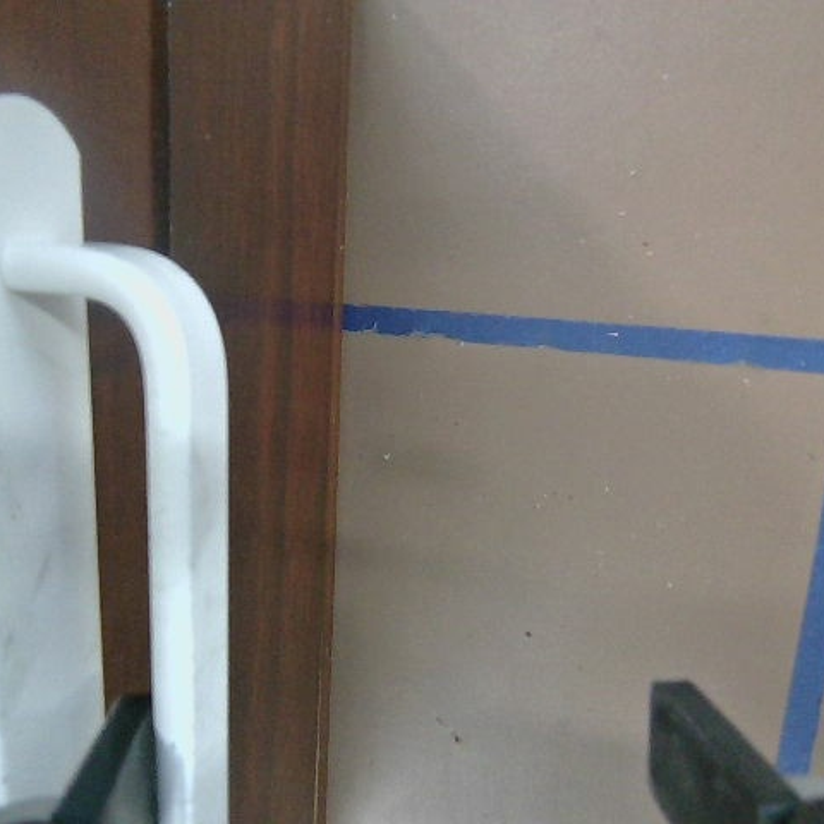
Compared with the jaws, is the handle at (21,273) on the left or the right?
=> left
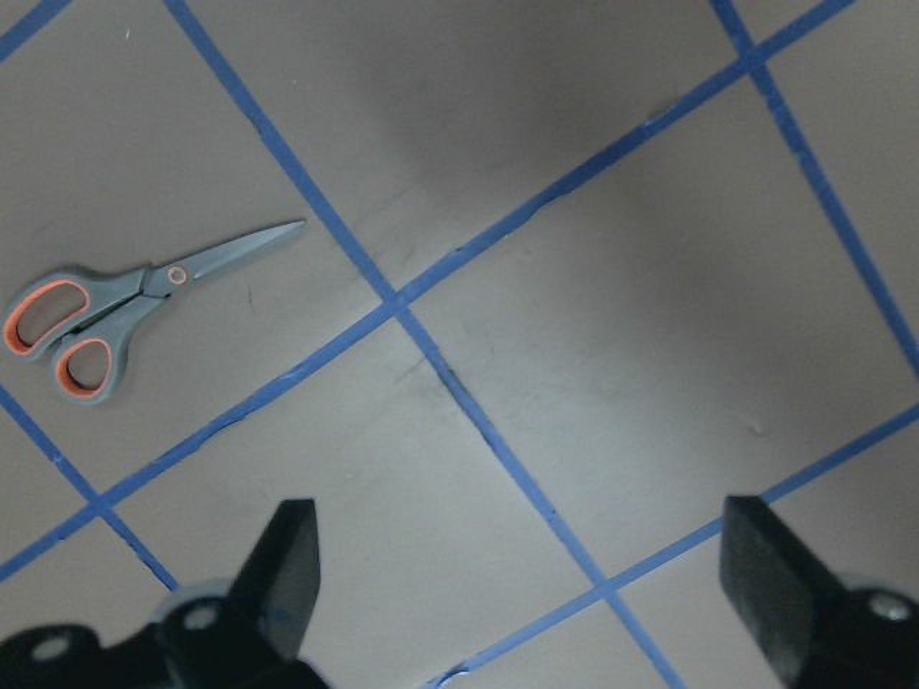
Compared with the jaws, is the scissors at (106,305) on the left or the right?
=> left
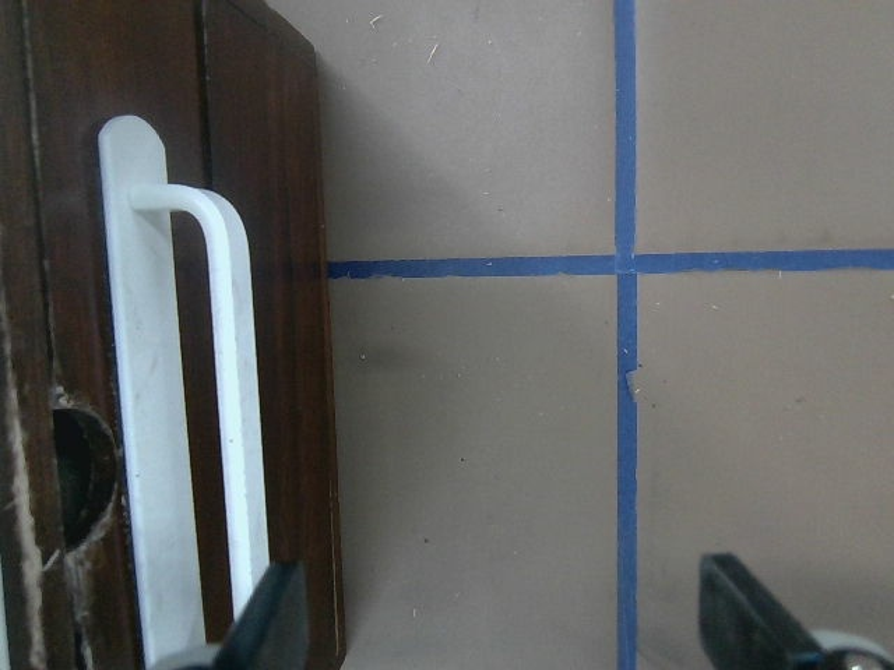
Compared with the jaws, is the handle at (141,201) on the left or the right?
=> left
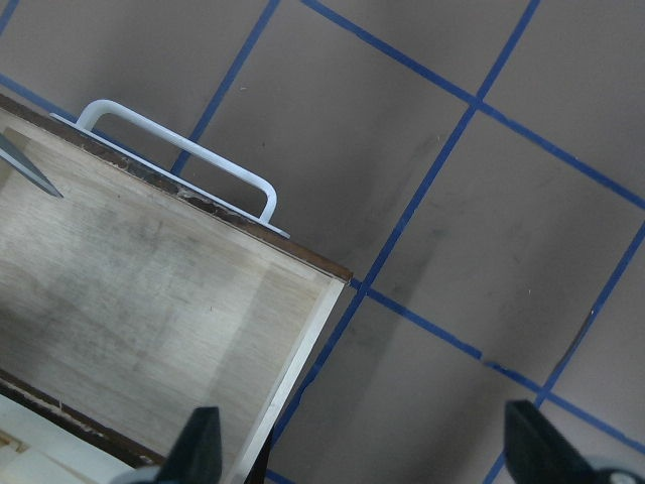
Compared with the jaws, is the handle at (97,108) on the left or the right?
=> left
